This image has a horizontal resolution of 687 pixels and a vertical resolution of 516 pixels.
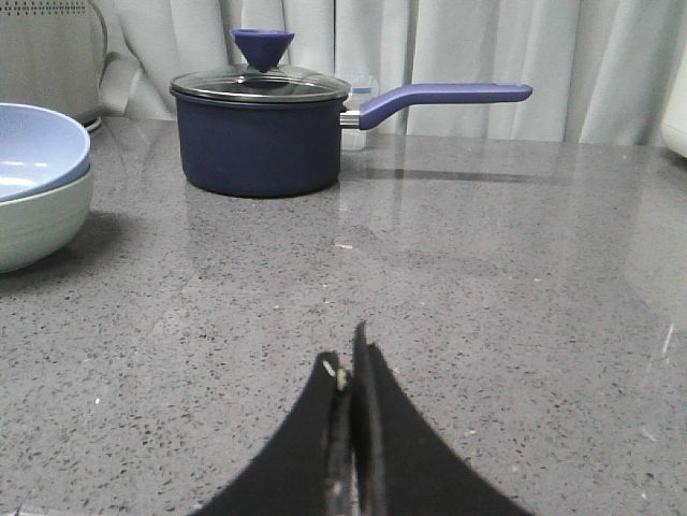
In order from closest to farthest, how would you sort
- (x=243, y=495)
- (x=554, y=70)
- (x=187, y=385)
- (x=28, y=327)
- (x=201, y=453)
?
(x=243, y=495)
(x=201, y=453)
(x=187, y=385)
(x=28, y=327)
(x=554, y=70)

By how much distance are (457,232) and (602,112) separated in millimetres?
413

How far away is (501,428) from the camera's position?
227 millimetres

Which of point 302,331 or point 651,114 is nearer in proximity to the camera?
point 302,331

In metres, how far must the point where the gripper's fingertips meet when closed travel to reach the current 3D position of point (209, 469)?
0.114

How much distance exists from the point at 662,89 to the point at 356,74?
0.399 m

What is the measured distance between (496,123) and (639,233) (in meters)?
0.340

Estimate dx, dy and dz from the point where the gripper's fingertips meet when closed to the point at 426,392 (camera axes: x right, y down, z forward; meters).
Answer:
(0.037, 0.036, 0.129)

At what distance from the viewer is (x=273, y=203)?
0.469 metres

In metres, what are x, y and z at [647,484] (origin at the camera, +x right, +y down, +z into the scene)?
(0.117, 0.091, 0.202)

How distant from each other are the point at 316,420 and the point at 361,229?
1.122 ft

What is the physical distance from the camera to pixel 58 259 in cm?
35.6

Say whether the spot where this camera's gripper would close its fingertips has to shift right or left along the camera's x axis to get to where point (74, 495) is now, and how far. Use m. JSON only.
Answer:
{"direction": "left", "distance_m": 0.098}

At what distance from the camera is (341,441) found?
0.273 ft

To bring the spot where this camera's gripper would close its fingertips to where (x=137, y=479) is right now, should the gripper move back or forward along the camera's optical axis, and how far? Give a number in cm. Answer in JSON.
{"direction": "forward", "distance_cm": 8.0}

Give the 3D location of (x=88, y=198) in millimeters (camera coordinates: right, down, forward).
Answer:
(-166, -31, 350)

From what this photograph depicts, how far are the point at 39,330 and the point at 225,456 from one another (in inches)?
5.53

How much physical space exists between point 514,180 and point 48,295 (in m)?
0.446

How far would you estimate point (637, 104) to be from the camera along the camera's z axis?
2.305 ft

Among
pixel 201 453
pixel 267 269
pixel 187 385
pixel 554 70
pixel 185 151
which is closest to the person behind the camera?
pixel 201 453

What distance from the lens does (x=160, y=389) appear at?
24.2 cm

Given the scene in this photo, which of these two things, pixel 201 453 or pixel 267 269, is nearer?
pixel 201 453

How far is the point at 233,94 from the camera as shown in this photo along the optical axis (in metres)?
0.433

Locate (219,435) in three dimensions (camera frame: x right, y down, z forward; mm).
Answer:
(-49, 78, 218)

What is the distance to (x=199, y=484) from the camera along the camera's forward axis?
196 millimetres

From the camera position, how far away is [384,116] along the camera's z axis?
500 mm

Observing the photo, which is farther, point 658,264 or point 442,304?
point 658,264
